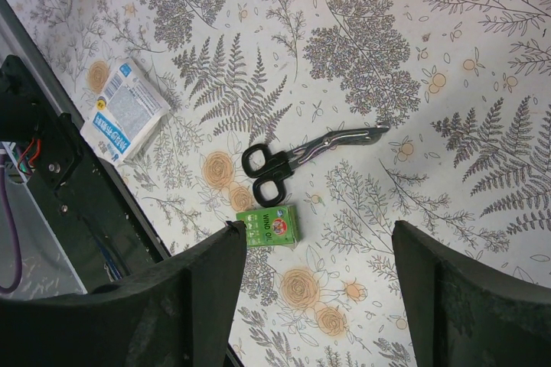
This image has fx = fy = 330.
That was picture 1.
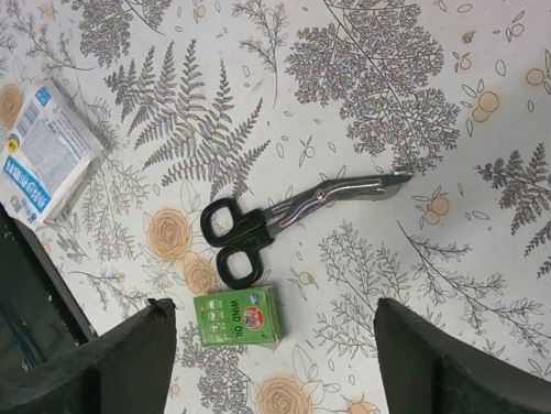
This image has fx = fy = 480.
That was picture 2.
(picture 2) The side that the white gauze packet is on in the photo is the left.
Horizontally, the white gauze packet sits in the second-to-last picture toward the left.
